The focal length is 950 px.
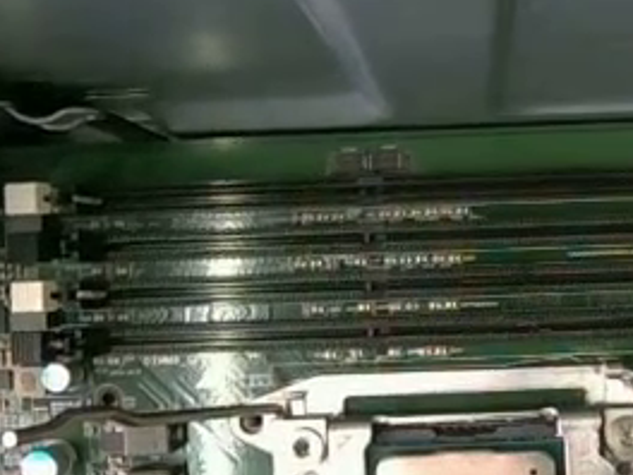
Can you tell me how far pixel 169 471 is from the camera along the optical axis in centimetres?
21.0

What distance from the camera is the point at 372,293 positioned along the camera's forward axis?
0.683ft

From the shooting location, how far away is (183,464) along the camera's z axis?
21.5 cm

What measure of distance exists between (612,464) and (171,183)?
114 millimetres

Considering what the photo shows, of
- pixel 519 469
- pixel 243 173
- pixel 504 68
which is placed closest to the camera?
pixel 504 68

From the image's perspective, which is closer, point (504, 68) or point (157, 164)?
point (504, 68)

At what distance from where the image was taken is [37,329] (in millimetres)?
204

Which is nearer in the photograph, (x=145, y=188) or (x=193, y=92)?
(x=193, y=92)

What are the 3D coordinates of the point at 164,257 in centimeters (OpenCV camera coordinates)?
(-3.2, 0.5, 21.6)

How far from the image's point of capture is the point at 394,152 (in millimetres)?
209

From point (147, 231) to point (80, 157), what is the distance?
22mm

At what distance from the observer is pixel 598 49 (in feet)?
0.473

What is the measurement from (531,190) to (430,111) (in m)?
0.030

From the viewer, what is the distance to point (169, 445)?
21.0 centimetres

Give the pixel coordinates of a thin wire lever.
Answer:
(171, 413)

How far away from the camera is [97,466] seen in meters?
0.219

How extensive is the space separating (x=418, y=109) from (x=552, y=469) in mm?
80

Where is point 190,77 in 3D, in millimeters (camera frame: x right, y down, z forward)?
(-23, -30, 184)
